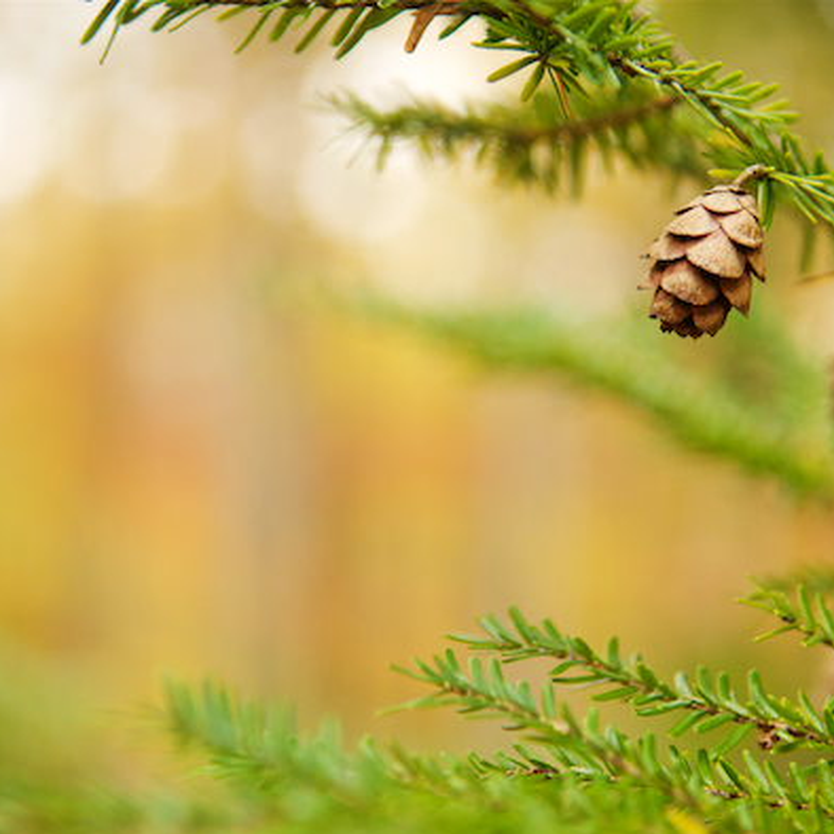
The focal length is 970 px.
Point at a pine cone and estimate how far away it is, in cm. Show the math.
Location: (705, 263)
Endpoints: (674, 331), (739, 187)
Apparent size = √((739 − 674)² + (331 − 187)²) = 158 px
Physical size ≈ 2.1 cm
Depth = focal length × physical size ÷ apparent size = 970 × 2.1 ÷ 158 = 12.9 cm
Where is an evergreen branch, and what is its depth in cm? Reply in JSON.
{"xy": [731, 712], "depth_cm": 13.5}
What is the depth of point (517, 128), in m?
0.187
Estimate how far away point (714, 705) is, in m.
0.136
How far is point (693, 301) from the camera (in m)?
0.128
